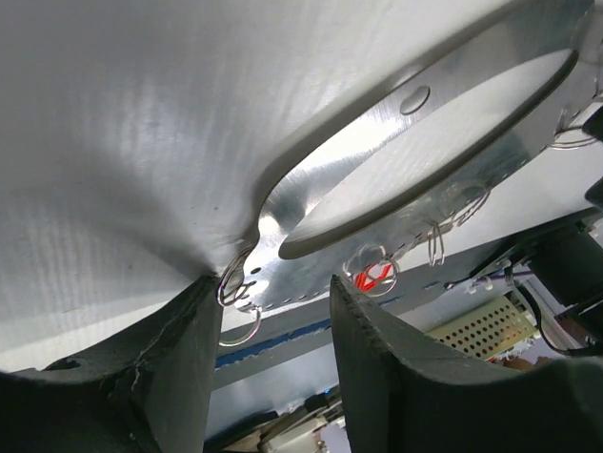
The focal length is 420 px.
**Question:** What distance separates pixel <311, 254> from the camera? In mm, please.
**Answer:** Approximately 152 mm.

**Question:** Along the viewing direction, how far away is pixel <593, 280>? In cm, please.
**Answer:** Approximately 39.0 cm.

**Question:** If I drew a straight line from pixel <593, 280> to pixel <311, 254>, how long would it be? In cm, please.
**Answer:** Approximately 35.7 cm.

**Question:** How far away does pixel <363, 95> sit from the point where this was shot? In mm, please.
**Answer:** Approximately 96 mm.

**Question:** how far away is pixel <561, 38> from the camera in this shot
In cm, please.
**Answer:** Approximately 12.0 cm.

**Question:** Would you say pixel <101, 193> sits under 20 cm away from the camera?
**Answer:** Yes.

